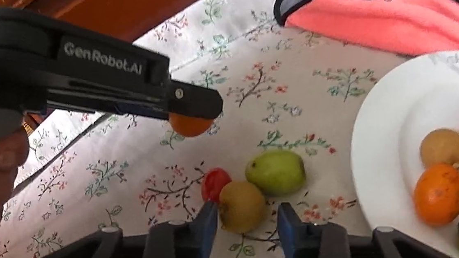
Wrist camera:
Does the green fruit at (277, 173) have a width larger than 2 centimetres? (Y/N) Y
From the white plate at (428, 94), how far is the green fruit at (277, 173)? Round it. about 13 centimetres
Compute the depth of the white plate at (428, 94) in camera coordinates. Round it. about 19 centimetres
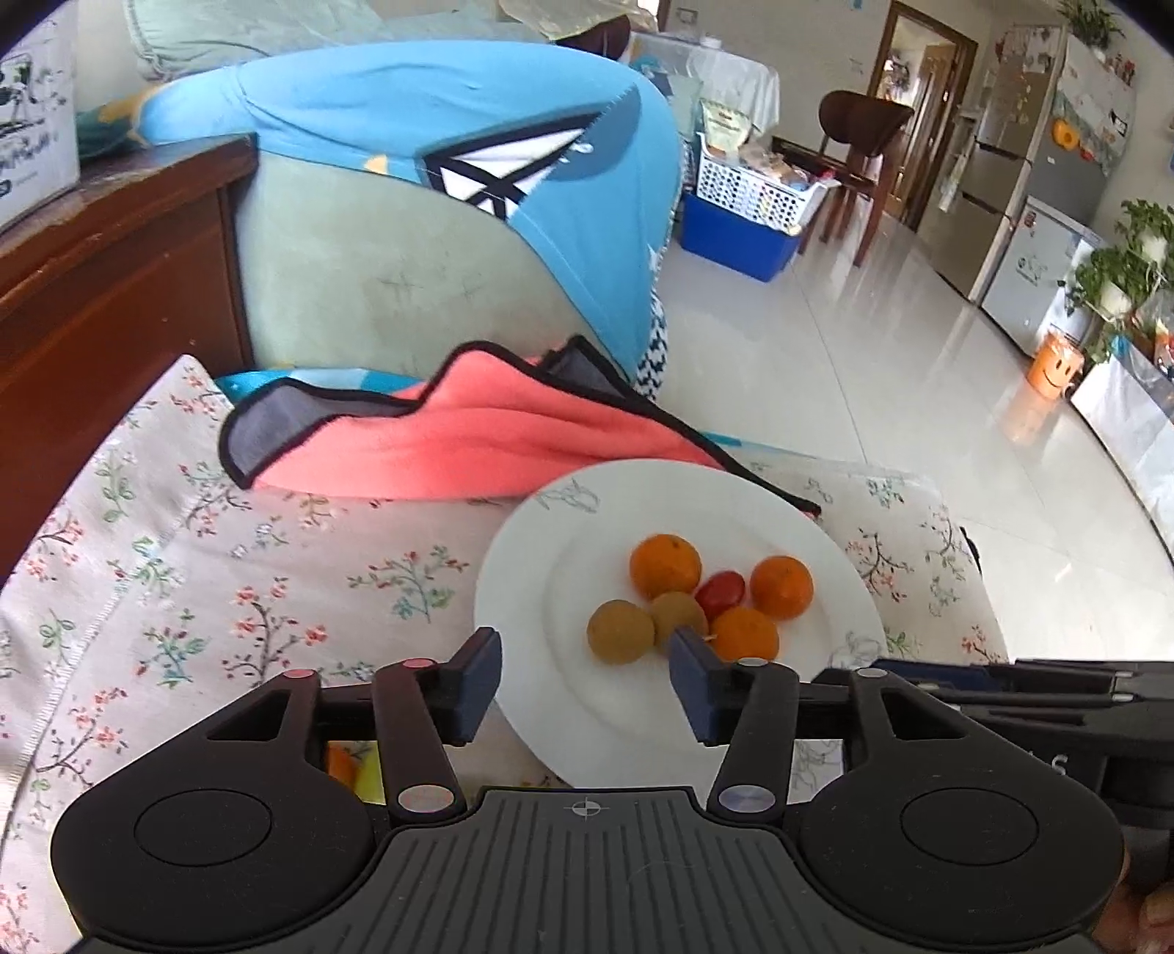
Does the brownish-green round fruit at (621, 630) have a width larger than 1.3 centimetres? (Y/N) Y
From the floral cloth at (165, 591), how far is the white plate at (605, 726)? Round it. about 23 centimetres
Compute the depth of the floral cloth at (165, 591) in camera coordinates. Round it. about 22 centimetres
